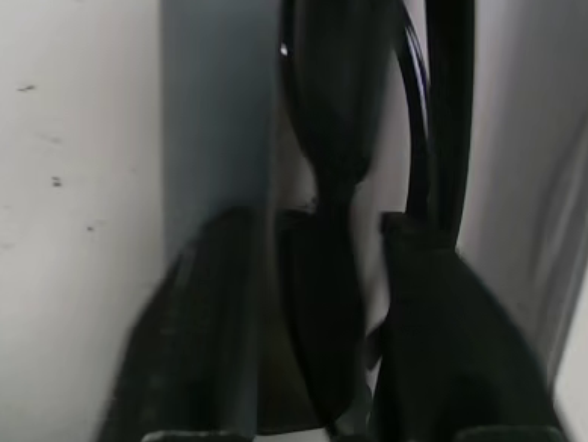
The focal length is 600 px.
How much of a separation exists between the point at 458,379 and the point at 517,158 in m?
0.106

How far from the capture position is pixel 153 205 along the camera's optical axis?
0.480 ft

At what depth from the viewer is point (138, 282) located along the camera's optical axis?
0.506 feet

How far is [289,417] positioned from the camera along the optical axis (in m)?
0.152

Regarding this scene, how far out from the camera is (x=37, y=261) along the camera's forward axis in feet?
0.470

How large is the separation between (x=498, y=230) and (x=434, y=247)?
78 millimetres

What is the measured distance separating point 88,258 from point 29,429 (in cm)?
5.6

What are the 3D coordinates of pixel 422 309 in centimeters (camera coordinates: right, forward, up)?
(2.0, 9.4, -1.3)

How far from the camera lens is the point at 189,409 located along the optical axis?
0.076 m

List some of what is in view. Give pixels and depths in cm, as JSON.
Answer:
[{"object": "sunglasses", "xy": [355, 46], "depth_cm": 11.7}]

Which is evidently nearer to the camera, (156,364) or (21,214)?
(156,364)

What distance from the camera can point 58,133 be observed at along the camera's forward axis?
0.131 meters

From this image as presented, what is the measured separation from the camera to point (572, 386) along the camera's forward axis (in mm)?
226

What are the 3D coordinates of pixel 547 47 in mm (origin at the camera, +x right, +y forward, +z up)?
(68, 161, 47)

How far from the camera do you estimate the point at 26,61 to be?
0.123 metres

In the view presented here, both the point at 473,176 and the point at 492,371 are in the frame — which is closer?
the point at 492,371

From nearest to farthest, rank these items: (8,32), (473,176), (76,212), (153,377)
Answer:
(153,377) < (8,32) < (76,212) < (473,176)

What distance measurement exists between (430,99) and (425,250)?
48 millimetres
